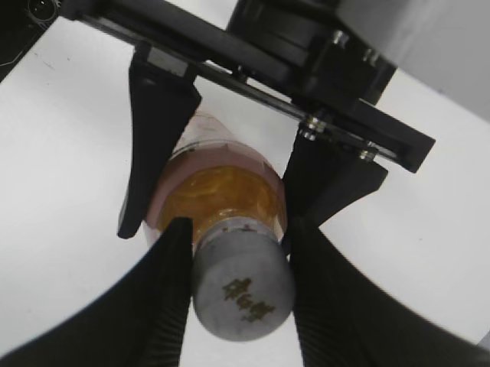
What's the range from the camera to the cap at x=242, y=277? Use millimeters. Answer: That's 103 millimeters.
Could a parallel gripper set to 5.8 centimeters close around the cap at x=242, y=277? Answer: Yes
